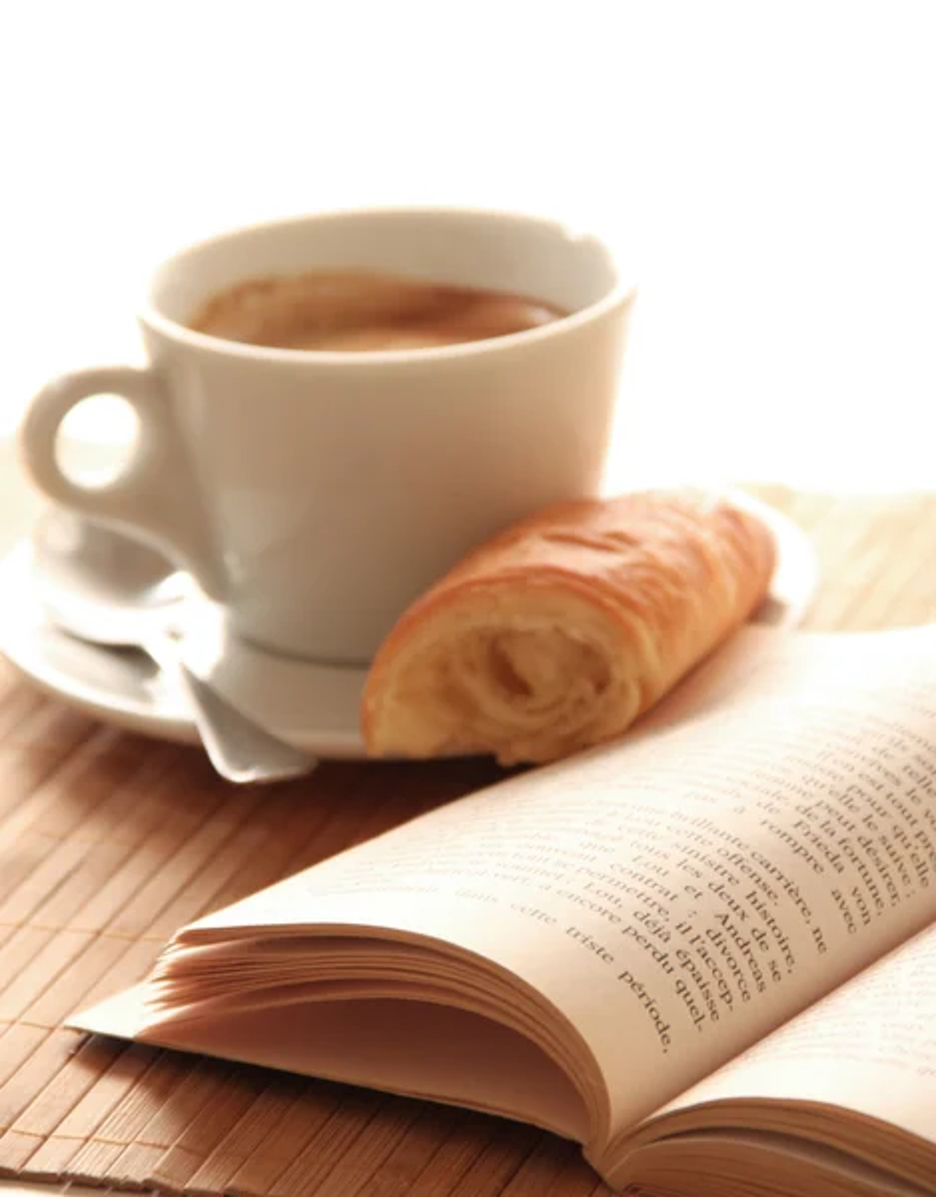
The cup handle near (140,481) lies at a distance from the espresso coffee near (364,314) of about 6 cm.
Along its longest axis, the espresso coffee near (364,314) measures 7 cm.
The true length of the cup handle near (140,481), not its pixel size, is 5 cm.
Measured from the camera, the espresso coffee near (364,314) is 57 cm away.
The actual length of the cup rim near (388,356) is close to 9 cm.
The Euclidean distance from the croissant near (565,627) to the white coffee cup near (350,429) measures 6 cm.
